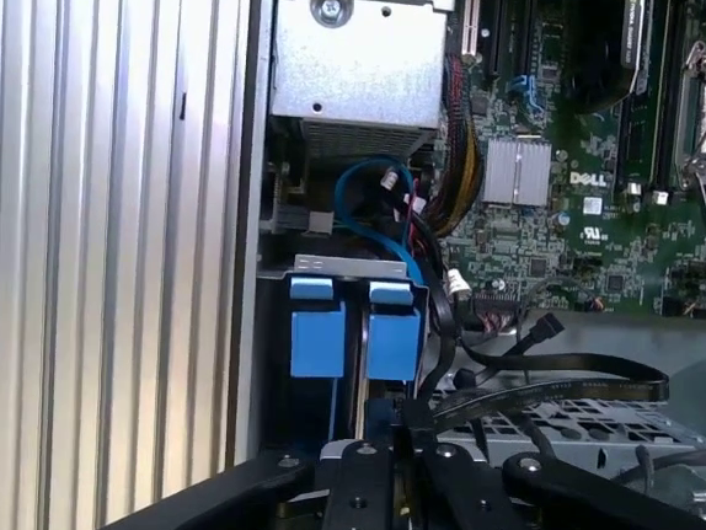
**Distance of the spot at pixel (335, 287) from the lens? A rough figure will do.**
19 cm

